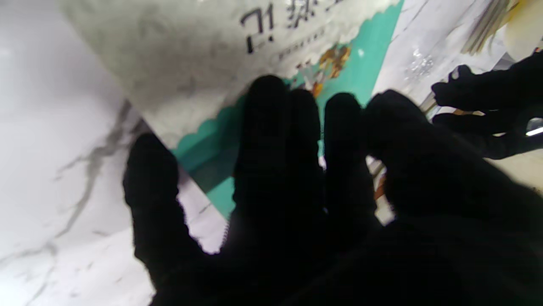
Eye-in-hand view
### Estimate the distance from the camera to pixel (163, 84).
I'd say 7.9 centimeters.

### What's the length of the vector from pixel (163, 84) to pixel (208, 134)?
It comes to 2.9 centimeters.

### How far apart are pixel (457, 93) and pixel (208, 121) in real space, point to point?
I get 28.5 centimeters.

### Is the distance from the camera to pixel (111, 205) greater than the distance to pixel (74, 144)?
yes

### Which lies at a shorter distance from the camera: pixel (457, 93) or pixel (208, 121)?
Pixel (208, 121) is nearer the lens.

### Are the camera and pixel (194, 219) more than 6 centimeters apart?
yes

